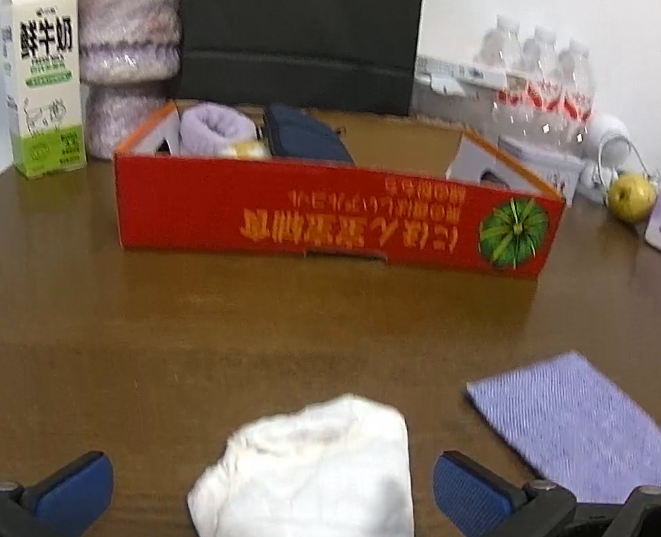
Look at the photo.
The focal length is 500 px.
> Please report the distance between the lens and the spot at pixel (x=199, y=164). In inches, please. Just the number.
12.4
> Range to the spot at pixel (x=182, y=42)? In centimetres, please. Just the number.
49.8
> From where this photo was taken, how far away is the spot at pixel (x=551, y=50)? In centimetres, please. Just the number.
63.6
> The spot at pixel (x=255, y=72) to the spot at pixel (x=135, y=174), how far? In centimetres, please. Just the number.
26.3
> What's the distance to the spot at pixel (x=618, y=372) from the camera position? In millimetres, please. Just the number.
287
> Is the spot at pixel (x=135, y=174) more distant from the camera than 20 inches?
no
